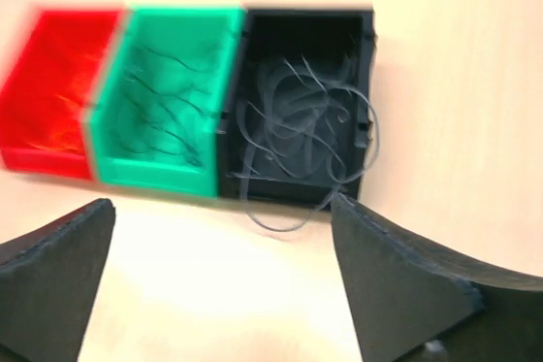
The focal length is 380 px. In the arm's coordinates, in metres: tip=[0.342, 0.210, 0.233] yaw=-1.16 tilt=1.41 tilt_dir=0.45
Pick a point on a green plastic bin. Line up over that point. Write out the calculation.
Green plastic bin: at (153, 118)
Where the gripper would land: (278, 299)
Error right in the picture ≈ -0.121 m
Error up in the picture ≈ 0.188 m
Picture right, in the arm's axes = (cos(yaw), sin(yaw)) = (cos(-1.16), sin(-1.16)) = (0.399, -0.917)
Picture up, in the arm's axes = (-sin(yaw), cos(yaw)) = (0.917, 0.399)
Move = error right × picture right + error up × picture up = -0.121 × (0.399, -0.917) + 0.188 × (0.917, 0.399) = (0.124, 0.186) m
Goal = tip + move = (0.342, 0.210) + (0.124, 0.186) = (0.466, 0.396) m
Length of the move = √(0.124² + 0.186²) = 0.224 m
Already lined up (within 0.02 m)? 0.224 ≥ 0.02, so no
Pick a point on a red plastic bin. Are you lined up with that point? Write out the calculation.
Red plastic bin: at (44, 97)
Where the gripper would land: (278, 299)
Error right in the picture ≈ -0.240 m
Error up in the picture ≈ 0.211 m
Picture right, in the arm's axes = (cos(yaw), sin(yaw)) = (cos(-1.16), sin(-1.16)) = (0.399, -0.917)
Picture up, in the arm's axes = (-sin(yaw), cos(yaw)) = (0.917, 0.399)
Move = error right × picture right + error up × picture up = -0.240 × (0.399, -0.917) + 0.211 × (0.917, 0.399) = (0.098, 0.304) m
Goal = tip + move = (0.342, 0.210) + (0.098, 0.304) = (0.440, 0.514) m
Length of the move = √(0.098² + 0.304²) = 0.319 m
Lined up (within 0.02 m)? 0.319 ≥ 0.02, so no
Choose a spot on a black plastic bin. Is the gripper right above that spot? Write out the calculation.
Black plastic bin: at (278, 37)
Where the gripper would land: (278, 299)
Error right in the picture ≈ 0.022 m
Error up in the picture ≈ 0.243 m
Picture right, in the arm's axes = (cos(yaw), sin(yaw)) = (cos(-1.16), sin(-1.16)) = (0.399, -0.917)
Picture up, in the arm's axes = (-sin(yaw), cos(yaw)) = (0.917, 0.399)
Move = error right × picture right + error up × picture up = 0.022 × (0.399, -0.917) + 0.243 × (0.917, 0.399) = (0.232, 0.077) m
Goal = tip + move = (0.342, 0.210) + (0.232, 0.077) = (0.574, 0.287) m
Length of the move = √(0.232² + 0.077²) = 0.244 m
Lined up (within 0.02 m)? 0.244 ≥ 0.02, so no
